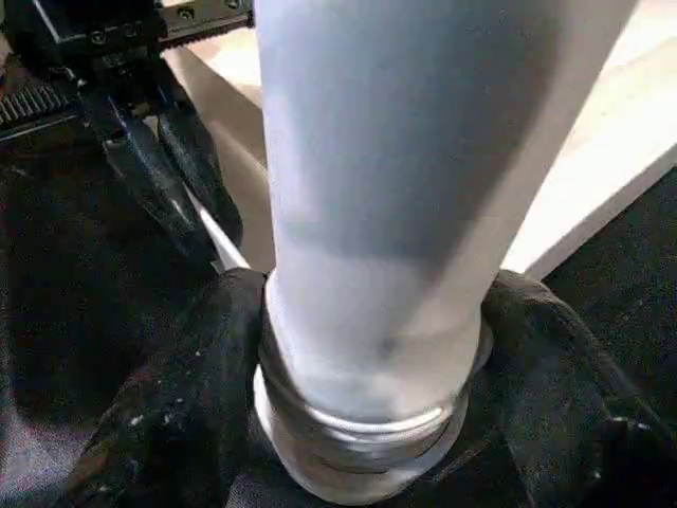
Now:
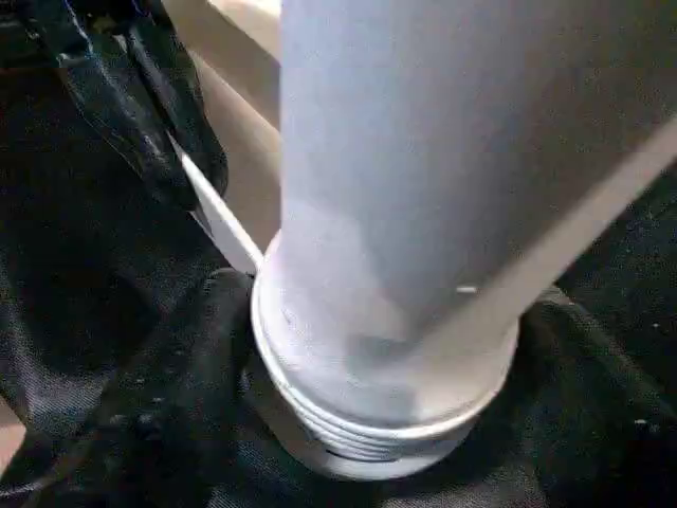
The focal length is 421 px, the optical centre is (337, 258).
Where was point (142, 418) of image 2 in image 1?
on the gripper
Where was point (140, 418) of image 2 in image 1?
on the gripper
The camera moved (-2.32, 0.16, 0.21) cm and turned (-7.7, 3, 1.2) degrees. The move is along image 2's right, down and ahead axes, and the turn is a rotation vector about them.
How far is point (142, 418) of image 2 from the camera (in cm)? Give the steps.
Same point in image 1: it moves with the camera, so can't triangulate
Estimated depth ≈ 5.9 cm
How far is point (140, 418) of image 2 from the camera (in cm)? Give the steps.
Same point in image 1: it moves with the camera, so can't triangulate
Estimated depth ≈ 5.9 cm
